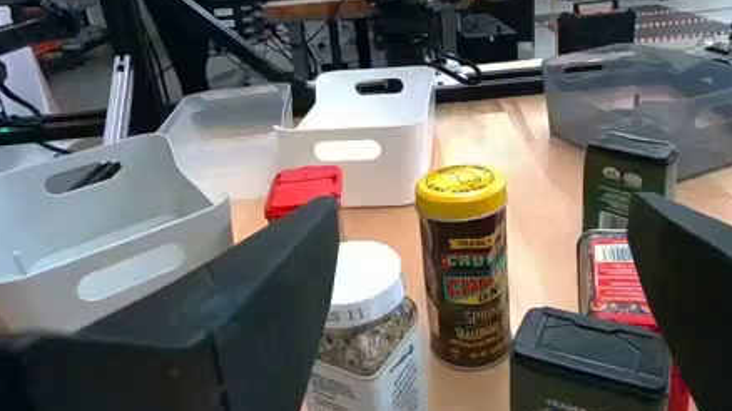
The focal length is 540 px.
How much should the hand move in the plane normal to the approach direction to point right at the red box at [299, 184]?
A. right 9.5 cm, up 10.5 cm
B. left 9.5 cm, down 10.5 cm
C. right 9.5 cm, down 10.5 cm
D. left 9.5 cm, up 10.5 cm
B
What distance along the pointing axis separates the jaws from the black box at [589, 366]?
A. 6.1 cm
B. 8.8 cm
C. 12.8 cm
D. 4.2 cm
A
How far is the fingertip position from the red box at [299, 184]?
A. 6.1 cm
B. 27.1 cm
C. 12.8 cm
B
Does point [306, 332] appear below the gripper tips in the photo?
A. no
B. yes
B
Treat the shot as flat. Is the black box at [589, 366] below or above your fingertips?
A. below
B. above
A
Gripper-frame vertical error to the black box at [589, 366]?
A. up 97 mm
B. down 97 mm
B
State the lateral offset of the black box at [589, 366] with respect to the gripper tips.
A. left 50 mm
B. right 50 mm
B
